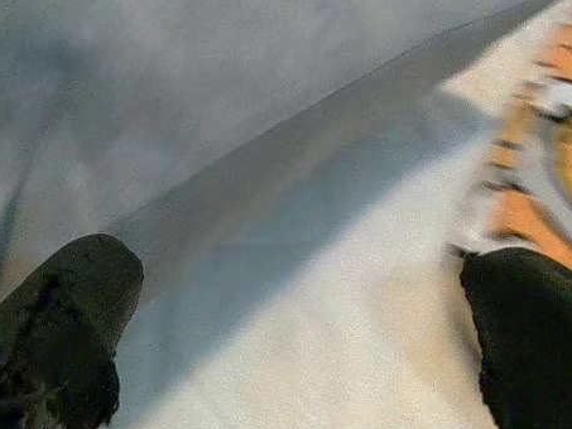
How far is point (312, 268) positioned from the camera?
268 millimetres

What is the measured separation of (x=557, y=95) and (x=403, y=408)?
0.965 ft

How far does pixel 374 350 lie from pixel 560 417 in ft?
0.578

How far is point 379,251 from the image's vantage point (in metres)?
0.284

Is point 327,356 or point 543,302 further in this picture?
point 327,356

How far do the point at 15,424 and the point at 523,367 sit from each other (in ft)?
0.243

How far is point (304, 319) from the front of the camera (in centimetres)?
25.0

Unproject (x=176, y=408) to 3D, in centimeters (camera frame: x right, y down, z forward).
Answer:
(-4.6, 8.2, 21.4)

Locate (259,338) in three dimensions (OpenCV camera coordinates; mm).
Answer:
(-12, 58, 239)

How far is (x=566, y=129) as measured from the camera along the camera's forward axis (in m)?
0.374

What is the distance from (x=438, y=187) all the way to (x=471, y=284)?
0.230 metres

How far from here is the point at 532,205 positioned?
0.314 m

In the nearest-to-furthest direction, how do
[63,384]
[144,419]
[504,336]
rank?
[63,384]
[504,336]
[144,419]

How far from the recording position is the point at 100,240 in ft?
0.317

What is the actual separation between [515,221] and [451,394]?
0.115 m

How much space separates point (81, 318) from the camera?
0.075 metres

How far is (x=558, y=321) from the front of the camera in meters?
0.076

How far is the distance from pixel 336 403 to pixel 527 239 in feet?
0.484

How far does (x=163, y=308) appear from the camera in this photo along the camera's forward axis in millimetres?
232

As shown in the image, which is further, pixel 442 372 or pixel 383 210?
pixel 383 210

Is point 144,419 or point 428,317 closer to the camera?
point 144,419

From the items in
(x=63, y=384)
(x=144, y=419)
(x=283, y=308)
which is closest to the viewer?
(x=63, y=384)

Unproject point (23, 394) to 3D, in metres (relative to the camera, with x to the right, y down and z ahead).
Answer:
(-0.032, 0.022, 0.061)
